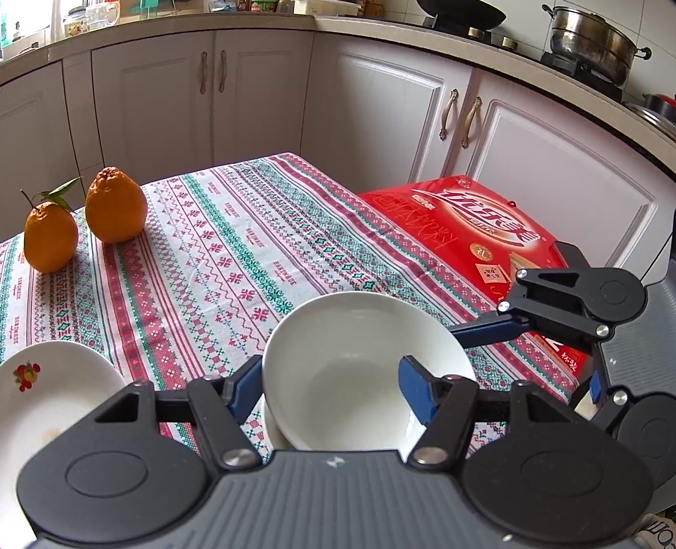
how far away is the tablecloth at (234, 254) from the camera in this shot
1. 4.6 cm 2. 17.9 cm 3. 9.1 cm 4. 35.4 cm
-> 4.
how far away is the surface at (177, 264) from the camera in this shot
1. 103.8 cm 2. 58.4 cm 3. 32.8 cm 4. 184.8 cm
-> 3.
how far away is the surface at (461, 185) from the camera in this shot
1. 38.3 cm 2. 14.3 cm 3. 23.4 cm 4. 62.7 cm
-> 4.
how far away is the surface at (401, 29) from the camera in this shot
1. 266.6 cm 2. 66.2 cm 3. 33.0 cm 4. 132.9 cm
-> 2.
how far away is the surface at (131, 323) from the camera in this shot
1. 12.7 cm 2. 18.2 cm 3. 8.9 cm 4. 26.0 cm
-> 4.
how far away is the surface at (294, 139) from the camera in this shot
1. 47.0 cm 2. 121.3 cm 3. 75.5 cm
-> 2.
